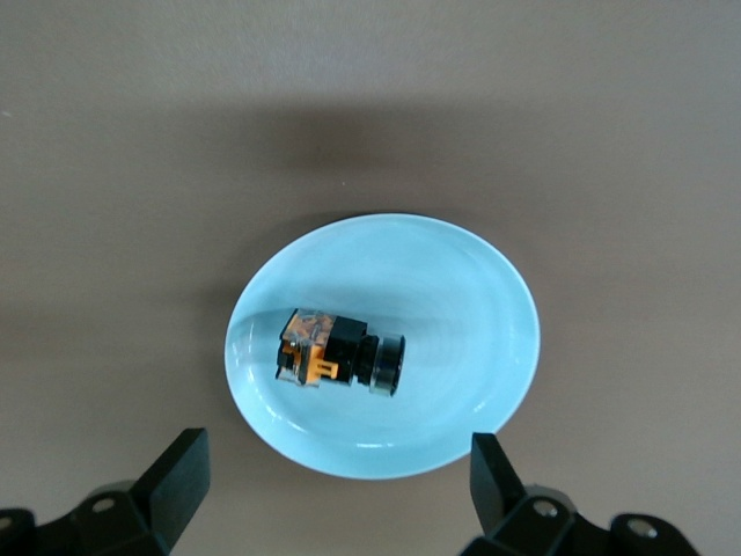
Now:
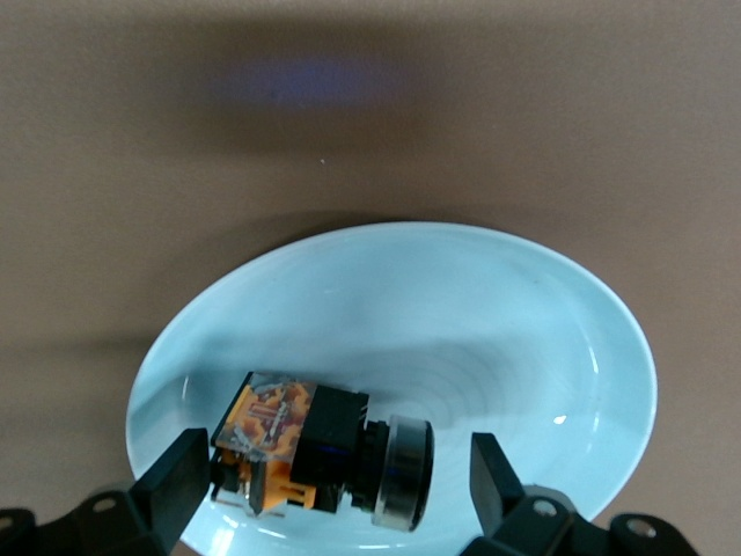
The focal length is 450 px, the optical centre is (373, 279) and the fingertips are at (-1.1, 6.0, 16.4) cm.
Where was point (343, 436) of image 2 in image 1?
[353, 338]
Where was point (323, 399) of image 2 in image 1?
[341, 322]
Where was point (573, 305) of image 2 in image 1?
[488, 270]
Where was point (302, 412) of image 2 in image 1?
[329, 327]
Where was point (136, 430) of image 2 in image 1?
[231, 338]
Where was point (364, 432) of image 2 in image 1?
[364, 338]
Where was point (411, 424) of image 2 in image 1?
[392, 337]
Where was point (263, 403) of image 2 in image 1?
[306, 323]
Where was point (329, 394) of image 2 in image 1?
[344, 320]
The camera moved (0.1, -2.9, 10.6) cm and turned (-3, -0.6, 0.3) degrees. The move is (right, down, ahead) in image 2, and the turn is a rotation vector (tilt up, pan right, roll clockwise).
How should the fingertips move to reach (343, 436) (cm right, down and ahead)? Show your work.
Match in image 1: (353, 338)
Lens distortion: small
With the camera's turn undone = (353, 338) rotated by (3, 0.6, -0.3) degrees = (358, 314)
Disparity in y = 314 - 436 = -122 px
Pixels from centre = 314 - 279 = 35 px
Depth = (focal length * move down - pixels from centre * move ahead) / disparity = (450 * (-2.9) - 35 * 10.6) / (-122) = (-1305 - 371) / (-122) = -1676 / (-122) = 13.7 cm
Right of the camera = (x - centre x) * depth / focal length = (343 - 373) * 13.7 / 450 = -0.9 cm
Down from the camera = (y - centre y) * depth / focal length = (436 - 279) * 13.7 / 450 = 4.8 cm
Offset = (right, down, depth) - fingertips = (-0.9, 4.8, 13.7) - (-1.1, 6.0, 16.4) = (0.2, -1.2, -2.7) cm
Between the fingers? maybe
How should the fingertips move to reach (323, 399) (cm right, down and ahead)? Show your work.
Match in image 1: (341, 322)
Lens distortion: small
With the camera's turn undone = (341, 322) rotated by (3, 0.6, -0.3) degrees = (346, 298)
Disparity in y = 298 - 399 = -101 px
Pixels from centre = 298 - 279 = 19 px
Depth = (focal length * move down - pixels from centre * move ahead) / disparity = (450 * (-2.9) - 19 * 10.6) / (-101) = (-1305 - 201.4) / (-101) = -1506.4 / (-101) = 14.9 cm
Right of the camera = (x - centre x) * depth / focal length = (323 - 373) * 14.9 / 450 = -1.7 cm
Down from the camera = (y - centre y) * depth / focal length = (399 - 279) * 14.9 / 450 = 4.0 cm
Offset = (right, down, depth) - fingertips = (-1.7, 4.0, 14.9) - (-1.1, 6.0, 16.4) = (-0.6, -2.0, -1.5) cm
Between the fingers? no
